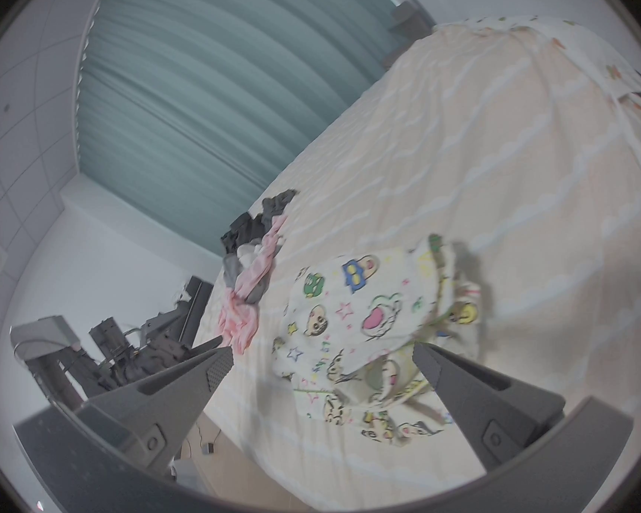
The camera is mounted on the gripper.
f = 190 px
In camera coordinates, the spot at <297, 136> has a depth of 52.0 in.
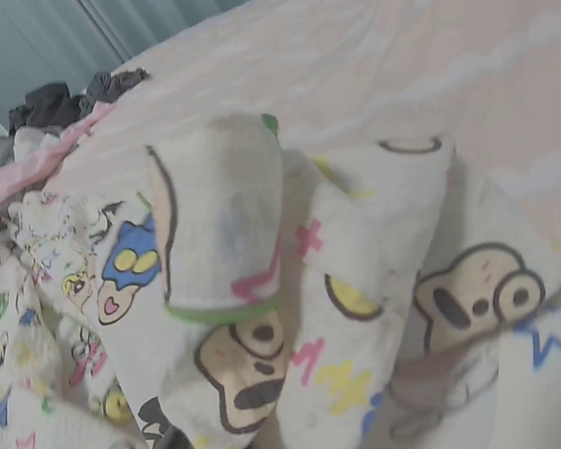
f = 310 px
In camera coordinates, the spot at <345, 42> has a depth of 10.2 in.
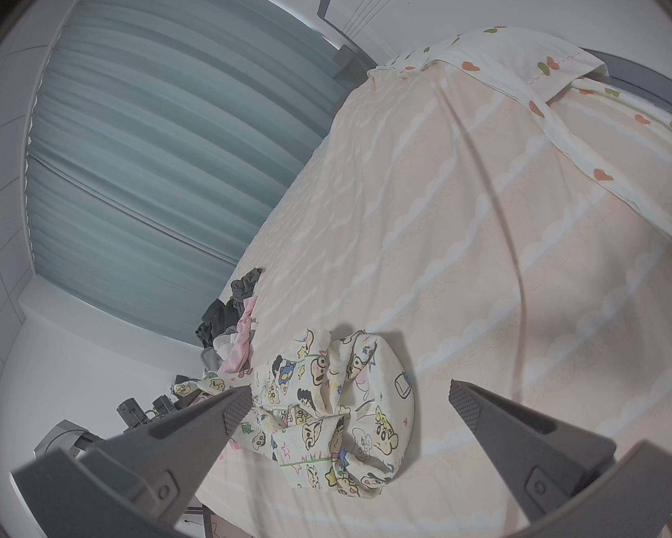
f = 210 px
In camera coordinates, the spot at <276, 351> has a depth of 17.9 in.
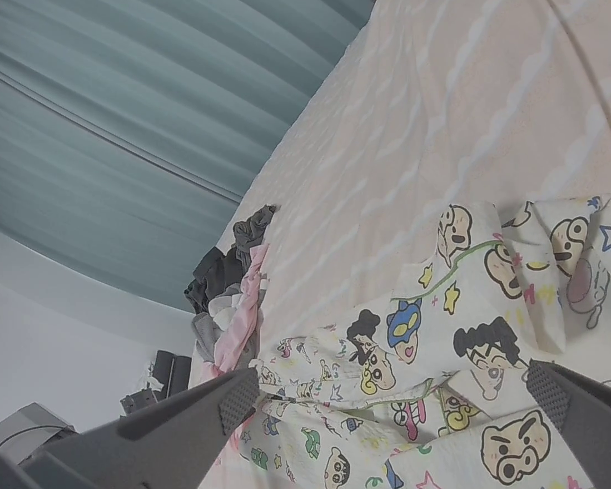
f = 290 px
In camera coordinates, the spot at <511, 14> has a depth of 6.4 in.
